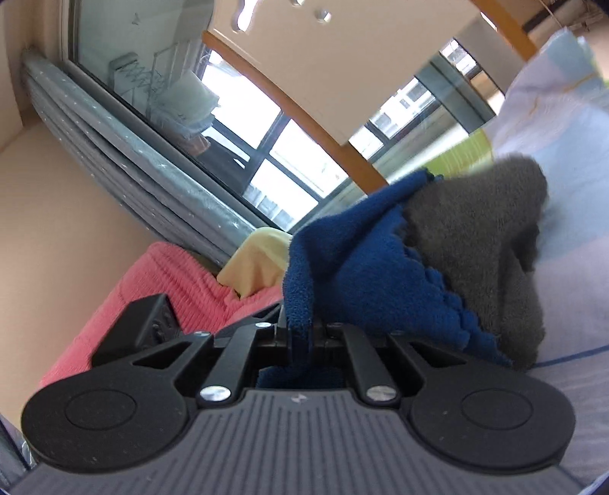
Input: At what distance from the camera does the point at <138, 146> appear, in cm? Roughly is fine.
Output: 97 centimeters
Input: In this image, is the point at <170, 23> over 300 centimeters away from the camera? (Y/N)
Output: N
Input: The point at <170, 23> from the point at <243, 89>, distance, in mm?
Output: 943 millimeters
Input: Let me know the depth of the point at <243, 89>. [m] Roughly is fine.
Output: 2.30 meters
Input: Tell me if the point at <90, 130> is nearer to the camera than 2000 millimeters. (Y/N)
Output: Y
